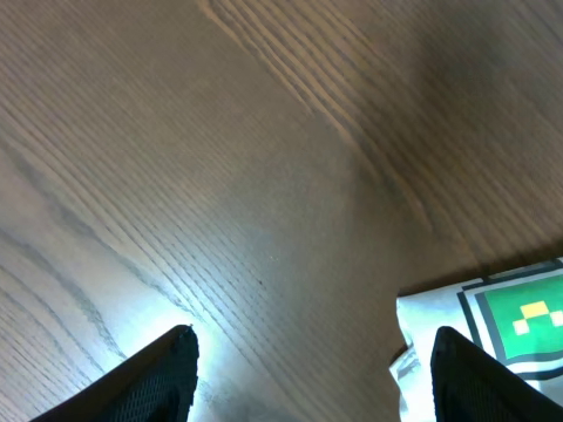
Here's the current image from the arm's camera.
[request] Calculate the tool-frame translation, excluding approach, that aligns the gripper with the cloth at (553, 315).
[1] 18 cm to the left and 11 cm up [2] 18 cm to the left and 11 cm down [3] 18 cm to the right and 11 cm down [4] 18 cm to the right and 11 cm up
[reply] 3
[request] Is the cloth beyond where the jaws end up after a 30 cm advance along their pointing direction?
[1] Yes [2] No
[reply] 2
